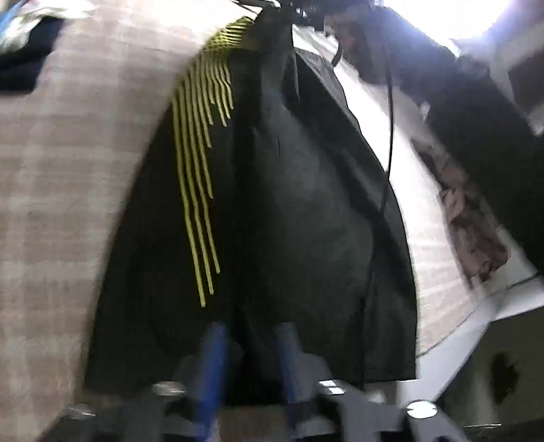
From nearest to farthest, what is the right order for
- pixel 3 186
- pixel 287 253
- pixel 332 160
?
1. pixel 3 186
2. pixel 287 253
3. pixel 332 160

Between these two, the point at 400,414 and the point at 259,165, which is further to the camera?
the point at 259,165

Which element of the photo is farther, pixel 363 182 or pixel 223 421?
pixel 363 182

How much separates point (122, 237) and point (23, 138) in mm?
106

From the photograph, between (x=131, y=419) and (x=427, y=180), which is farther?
(x=427, y=180)

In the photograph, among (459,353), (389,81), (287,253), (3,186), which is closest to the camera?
(3,186)

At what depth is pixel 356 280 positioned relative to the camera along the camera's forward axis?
260 millimetres

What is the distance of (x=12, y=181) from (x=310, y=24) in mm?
411

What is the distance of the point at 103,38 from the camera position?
8.86 inches

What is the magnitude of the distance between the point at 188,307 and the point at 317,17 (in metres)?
0.403

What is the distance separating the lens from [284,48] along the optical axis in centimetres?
37.5

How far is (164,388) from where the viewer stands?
69mm

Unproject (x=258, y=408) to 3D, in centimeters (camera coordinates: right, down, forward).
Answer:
(-0.7, 12.1, 16.5)

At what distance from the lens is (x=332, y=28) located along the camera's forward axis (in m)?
0.286

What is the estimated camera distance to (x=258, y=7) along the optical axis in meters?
0.497

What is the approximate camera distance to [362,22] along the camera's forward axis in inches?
10.23

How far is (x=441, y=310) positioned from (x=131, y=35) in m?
0.552

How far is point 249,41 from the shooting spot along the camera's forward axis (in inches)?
14.37

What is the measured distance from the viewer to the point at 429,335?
33.7 cm

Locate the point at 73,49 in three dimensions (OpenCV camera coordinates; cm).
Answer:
(-17.9, -16.8, 19.7)

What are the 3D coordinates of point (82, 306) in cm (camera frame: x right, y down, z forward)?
(-10.2, 4.4, 13.0)

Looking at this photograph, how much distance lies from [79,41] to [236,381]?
1.070 ft

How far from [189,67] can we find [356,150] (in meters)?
0.222
